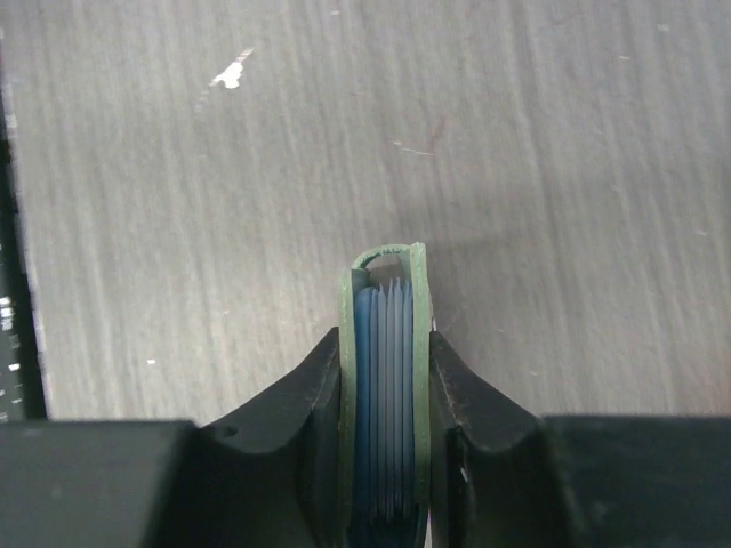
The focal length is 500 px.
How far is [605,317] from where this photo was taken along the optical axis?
0.681 feet

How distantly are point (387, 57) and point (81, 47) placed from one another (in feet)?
0.441

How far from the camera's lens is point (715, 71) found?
20.9 centimetres

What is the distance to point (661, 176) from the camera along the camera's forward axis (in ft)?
0.683

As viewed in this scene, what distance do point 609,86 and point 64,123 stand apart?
239 mm

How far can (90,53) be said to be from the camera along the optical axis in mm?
223

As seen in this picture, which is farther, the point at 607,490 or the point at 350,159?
the point at 350,159

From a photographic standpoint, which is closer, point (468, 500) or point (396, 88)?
point (468, 500)

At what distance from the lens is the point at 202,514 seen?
4.3 centimetres

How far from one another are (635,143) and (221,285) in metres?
0.191

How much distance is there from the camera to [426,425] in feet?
0.364

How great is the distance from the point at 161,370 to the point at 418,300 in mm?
143

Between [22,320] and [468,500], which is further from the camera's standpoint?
[22,320]

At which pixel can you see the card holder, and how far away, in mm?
(384, 291), 124 mm

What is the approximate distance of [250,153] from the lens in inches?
8.58

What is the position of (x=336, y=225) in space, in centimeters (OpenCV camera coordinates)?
(-1.2, -2.1, 21.5)

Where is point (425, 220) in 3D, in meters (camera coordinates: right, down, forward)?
(0.026, -0.023, 0.213)

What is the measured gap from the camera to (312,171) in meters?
0.216
